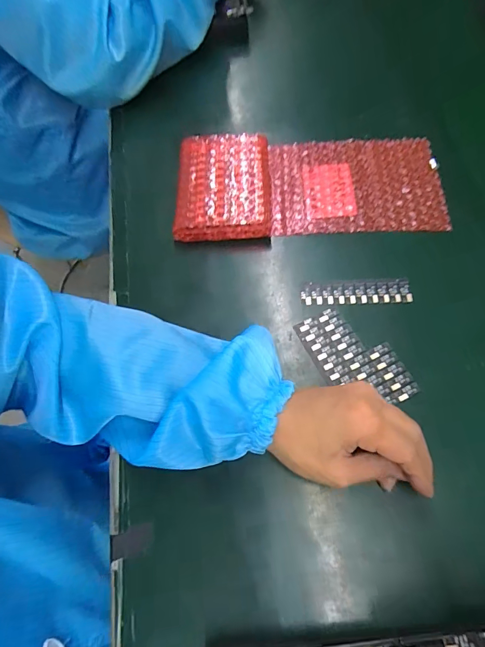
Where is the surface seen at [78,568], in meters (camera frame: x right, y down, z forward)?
(-0.138, 0.205, 0.325)

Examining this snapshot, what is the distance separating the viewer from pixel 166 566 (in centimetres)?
28.4

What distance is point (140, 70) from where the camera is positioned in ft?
1.530

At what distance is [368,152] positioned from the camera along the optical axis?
430 millimetres

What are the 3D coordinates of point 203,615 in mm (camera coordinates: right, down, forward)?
(-27, 203, 270)

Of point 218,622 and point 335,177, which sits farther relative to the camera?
point 335,177

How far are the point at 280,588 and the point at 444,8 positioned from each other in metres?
1.592

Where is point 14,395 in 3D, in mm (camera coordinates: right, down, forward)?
(-206, 65, 350)

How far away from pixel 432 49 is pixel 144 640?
1.707 meters

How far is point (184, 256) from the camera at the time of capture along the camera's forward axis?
401 millimetres

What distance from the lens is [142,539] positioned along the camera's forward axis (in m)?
0.293

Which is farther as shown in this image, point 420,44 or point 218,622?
point 420,44

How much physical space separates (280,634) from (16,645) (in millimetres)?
173

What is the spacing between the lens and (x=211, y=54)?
524 mm

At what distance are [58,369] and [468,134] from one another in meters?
1.783

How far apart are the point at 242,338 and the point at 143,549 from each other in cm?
17.5

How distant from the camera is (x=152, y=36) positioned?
463 millimetres

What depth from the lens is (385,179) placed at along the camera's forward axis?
412mm

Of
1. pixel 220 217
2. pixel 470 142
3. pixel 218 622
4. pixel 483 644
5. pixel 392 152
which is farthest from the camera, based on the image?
pixel 470 142

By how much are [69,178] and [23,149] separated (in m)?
0.077

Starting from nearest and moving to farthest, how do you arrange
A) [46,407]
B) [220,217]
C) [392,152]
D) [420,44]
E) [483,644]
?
1. [483,644]
2. [46,407]
3. [220,217]
4. [392,152]
5. [420,44]

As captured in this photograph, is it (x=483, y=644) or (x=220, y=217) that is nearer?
(x=483, y=644)

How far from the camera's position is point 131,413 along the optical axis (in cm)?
28.6
